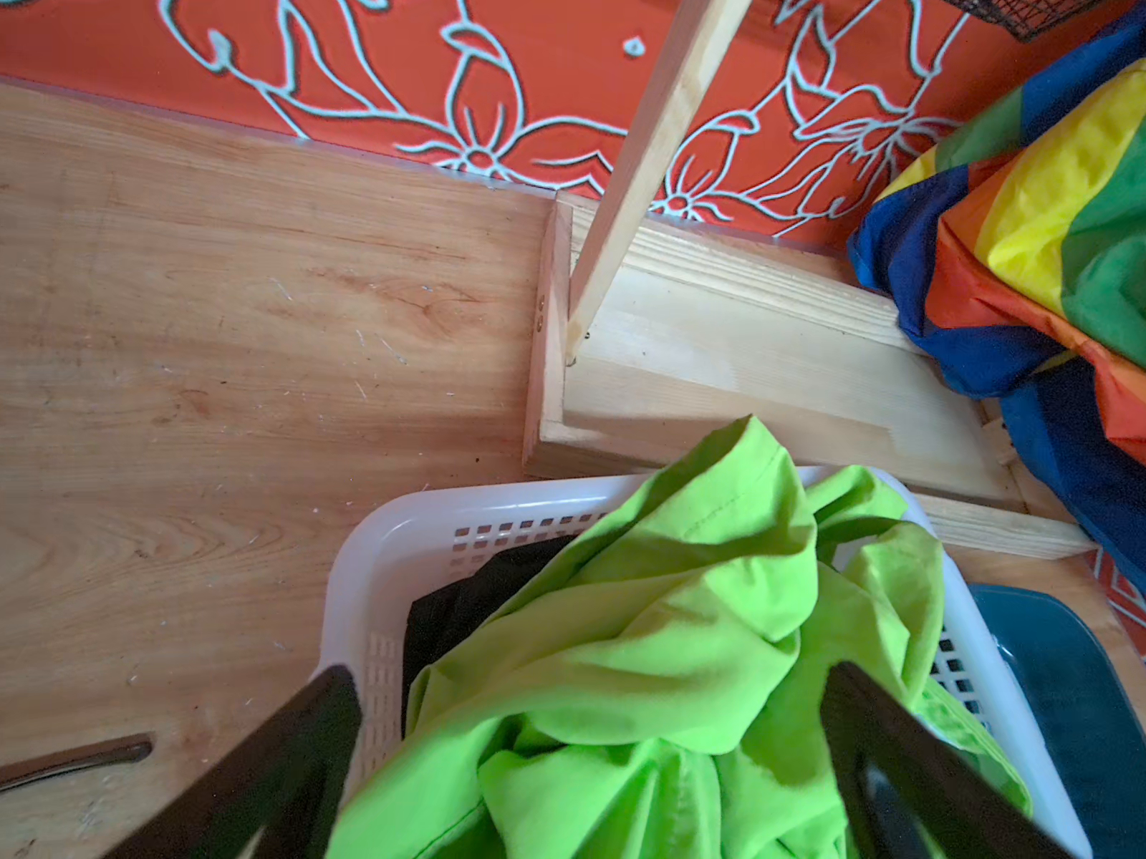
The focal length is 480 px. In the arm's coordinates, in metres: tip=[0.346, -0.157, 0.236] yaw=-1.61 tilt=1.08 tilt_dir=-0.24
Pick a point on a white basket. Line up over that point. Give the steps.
White basket: pixel (428, 538)
Where the gripper would land: (506, 710)
Error right in the picture ≈ -0.032 m
Error up in the picture ≈ 0.066 m
Picture right, in the arm's axes = (cos(yaw), sin(yaw)) = (cos(-1.61), sin(-1.61)) = (-0.039, -0.999)
Picture up, in the arm's axes = (-sin(yaw), cos(yaw)) = (0.999, -0.039)
Move = error right · picture right + error up · picture up = -0.032 · (-0.039, -0.999) + 0.066 · (0.999, -0.039) = (0.067, 0.029) m
New position = tip + move = (0.346, -0.157) + (0.067, 0.029) = (0.413, -0.128) m
Length of the move = √(0.067² + 0.029²) = 0.073 m
Lined up before the move (within 0.02 m)? 0.073 ≥ 0.02, so no
